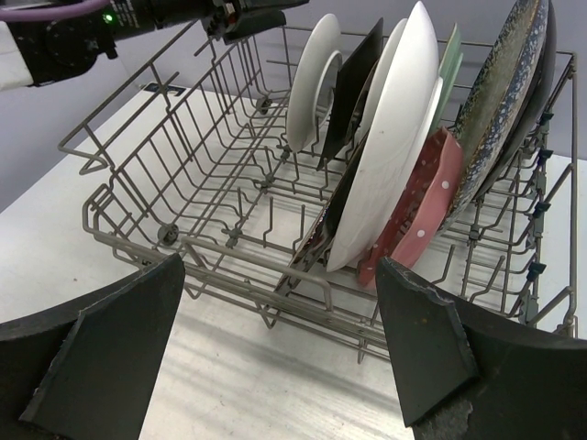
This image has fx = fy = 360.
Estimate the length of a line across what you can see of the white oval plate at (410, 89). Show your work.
Actual size ≈ 19.4 cm
Opposite edges: (358, 256), (432, 26)
Size in pixels = √((432 - 358)² + (256 - 26)²) = 242 px
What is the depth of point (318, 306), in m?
0.46
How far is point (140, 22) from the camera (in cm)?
33.1
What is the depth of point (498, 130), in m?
0.27
